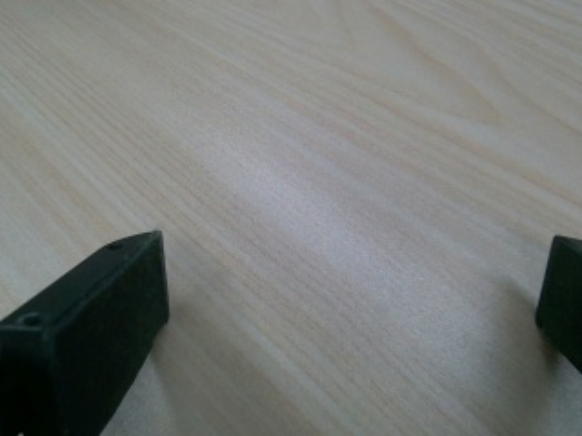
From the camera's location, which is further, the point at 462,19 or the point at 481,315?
the point at 462,19

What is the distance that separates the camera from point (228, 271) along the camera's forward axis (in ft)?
0.347

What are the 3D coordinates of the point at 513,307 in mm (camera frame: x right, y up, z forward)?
(56, -23, 97)

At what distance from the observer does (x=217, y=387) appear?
0.305 feet

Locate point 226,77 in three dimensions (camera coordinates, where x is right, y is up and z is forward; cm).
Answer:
(-2.2, 4.9, 13.8)

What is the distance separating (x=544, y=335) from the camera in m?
0.093

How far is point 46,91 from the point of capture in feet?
0.458

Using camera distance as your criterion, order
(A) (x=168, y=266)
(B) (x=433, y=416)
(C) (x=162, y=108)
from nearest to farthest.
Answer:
(B) (x=433, y=416), (A) (x=168, y=266), (C) (x=162, y=108)

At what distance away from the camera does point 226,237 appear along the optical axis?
0.110m

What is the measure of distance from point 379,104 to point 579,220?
6.8cm

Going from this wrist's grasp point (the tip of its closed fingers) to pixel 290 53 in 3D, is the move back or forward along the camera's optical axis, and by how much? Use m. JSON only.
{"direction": "forward", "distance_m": 0.030}

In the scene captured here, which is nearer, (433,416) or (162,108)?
(433,416)

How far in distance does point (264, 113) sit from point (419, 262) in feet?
0.223

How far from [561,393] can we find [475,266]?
0.112ft

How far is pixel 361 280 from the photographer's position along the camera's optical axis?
102mm

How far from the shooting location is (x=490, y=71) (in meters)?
0.133

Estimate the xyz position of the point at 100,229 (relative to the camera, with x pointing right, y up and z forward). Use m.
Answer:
(-0.053, -0.003, 0.114)

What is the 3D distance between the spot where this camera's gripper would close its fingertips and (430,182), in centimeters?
3.2

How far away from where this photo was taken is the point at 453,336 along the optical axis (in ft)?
0.310

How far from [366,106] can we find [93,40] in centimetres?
10.5

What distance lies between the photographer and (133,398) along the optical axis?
93 millimetres

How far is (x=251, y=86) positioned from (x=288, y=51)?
2.0cm

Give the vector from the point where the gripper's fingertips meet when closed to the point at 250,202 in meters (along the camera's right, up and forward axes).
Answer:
(-0.027, 0.013, 0.003)

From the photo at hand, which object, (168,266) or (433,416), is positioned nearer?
(433,416)

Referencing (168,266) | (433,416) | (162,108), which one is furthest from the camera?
(162,108)

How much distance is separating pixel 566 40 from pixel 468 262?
99 millimetres

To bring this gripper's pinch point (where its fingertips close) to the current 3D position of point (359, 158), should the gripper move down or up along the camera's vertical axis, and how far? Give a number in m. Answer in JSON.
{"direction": "up", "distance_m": 0.027}
